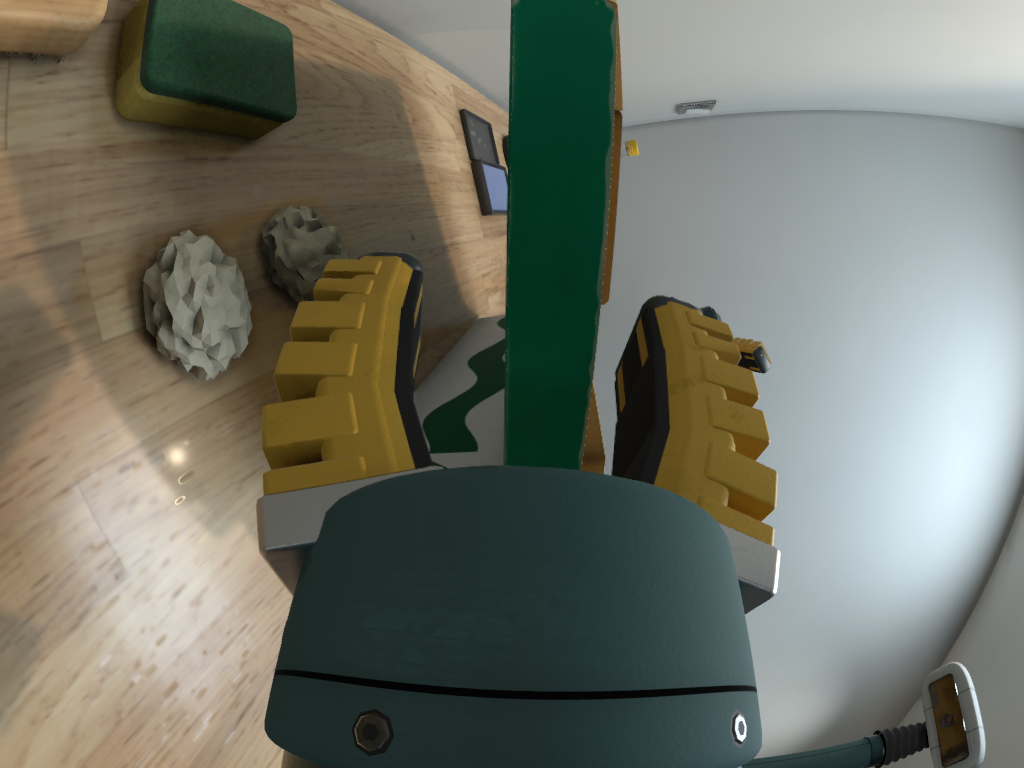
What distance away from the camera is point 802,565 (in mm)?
1329

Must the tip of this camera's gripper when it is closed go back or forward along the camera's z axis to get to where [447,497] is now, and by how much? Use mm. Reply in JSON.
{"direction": "back", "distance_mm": 73}

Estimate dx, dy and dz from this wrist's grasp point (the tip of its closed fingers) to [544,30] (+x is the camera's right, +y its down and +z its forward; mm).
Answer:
(6, -94, -13)

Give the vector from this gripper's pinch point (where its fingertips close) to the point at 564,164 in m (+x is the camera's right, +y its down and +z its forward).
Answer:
(0.012, -0.055, 0.006)

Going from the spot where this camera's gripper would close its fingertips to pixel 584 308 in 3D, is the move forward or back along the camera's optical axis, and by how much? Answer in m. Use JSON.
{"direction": "forward", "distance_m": 0.027}

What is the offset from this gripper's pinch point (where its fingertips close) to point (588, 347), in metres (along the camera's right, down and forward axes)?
(0.022, -0.001, 0.033)

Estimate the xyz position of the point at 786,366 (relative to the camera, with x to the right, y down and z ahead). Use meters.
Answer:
(0.786, -0.050, 1.129)

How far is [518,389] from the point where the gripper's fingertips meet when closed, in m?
0.049

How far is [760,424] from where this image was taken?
83 millimetres

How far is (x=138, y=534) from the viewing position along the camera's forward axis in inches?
4.98

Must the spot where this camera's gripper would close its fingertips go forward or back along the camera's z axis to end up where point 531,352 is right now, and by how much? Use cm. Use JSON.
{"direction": "forward", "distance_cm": 3.9}

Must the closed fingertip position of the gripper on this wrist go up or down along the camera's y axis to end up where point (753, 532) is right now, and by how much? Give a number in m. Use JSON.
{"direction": "down", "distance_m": 0.035}

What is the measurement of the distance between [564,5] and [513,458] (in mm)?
164

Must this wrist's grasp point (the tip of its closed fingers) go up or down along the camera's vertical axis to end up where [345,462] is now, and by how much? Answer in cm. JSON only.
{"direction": "down", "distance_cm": 2.3}

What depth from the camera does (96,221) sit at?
4.52 inches

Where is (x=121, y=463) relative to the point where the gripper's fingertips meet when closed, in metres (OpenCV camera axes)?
(-0.153, 0.041, 0.007)

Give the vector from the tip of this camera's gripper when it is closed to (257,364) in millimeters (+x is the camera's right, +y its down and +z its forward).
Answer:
(-132, 1, 84)

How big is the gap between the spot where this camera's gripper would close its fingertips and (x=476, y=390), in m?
0.209
